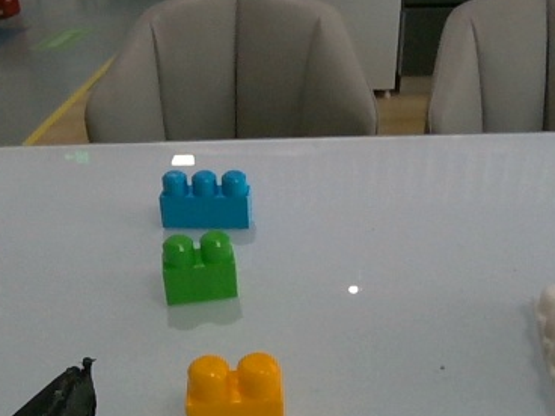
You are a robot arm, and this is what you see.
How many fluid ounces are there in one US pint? 16 US fluid ounces
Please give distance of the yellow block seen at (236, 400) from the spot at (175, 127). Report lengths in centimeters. The spot at (175, 127) lies at a distance from the yellow block seen at (236, 400) of about 76.1 cm.
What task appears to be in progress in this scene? Picking up or arranging toy bricks
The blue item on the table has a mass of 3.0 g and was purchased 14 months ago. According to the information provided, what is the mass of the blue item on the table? The mass of the blue item is stated to be 3.0 g.
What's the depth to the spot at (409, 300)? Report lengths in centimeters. The spot at (409, 300) appears at a camera distance of 53.6 cm.
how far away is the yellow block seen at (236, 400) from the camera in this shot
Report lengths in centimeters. The camera sees the yellow block seen at (236, 400) at a depth of 38.0 cm.
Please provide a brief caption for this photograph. Colourful toy bricks on a white table
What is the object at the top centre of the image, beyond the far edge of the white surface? It is a grey upholstered chair or seat.
